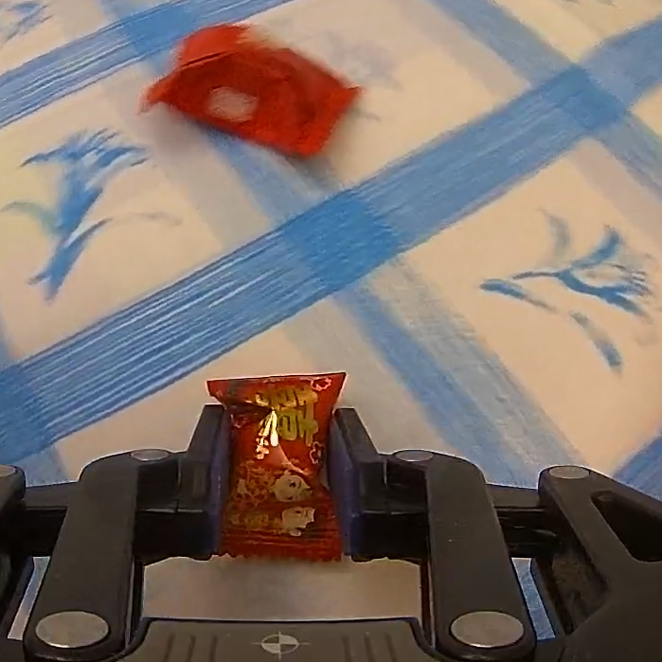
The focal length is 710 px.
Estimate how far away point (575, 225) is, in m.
0.207
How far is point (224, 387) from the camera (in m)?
0.147
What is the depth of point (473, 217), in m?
0.210
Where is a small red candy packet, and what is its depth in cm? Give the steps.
Pixel: (281, 468)
Endpoints: (276, 376), (276, 558)
Size in pixels = 558 - 376 = 182 px
Real size ≈ 3.8 cm
Depth = focal length · real size / size in pixels = 710 · 3.8 / 182 = 14.8 cm
